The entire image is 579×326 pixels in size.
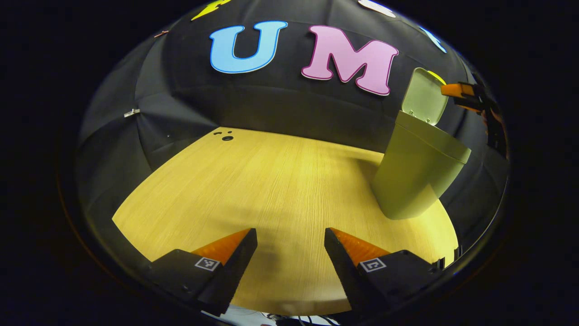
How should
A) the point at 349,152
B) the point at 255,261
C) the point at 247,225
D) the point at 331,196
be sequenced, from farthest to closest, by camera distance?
the point at 349,152 → the point at 331,196 → the point at 247,225 → the point at 255,261

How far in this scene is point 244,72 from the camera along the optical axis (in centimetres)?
44.2

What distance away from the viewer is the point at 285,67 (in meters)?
0.425

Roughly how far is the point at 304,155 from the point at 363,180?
255mm

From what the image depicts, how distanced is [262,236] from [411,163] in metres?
0.368

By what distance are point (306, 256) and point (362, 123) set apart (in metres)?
0.596

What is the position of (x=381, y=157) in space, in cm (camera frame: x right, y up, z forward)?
(46.8, 5.5, 63.3)

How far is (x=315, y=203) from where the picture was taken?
0.364 m

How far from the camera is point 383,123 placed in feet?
1.689

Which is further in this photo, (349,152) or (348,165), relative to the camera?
(349,152)

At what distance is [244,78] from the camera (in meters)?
0.468

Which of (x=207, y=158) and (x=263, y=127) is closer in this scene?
(x=207, y=158)

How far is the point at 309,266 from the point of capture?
0.213m

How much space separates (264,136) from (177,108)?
0.523m

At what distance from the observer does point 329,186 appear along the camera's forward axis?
1.390ft

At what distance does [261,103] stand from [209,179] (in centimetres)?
41.0

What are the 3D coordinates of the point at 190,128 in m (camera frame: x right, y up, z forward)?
(-0.541, 0.241, 0.631)

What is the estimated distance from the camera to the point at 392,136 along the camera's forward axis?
0.321 m

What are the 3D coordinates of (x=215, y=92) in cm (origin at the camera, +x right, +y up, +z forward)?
(-34.0, 38.8, 51.8)

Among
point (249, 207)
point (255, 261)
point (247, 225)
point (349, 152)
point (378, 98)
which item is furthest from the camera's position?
point (349, 152)

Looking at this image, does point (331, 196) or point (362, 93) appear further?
point (362, 93)

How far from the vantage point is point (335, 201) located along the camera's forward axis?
374 mm

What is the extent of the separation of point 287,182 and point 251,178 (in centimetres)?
10.9
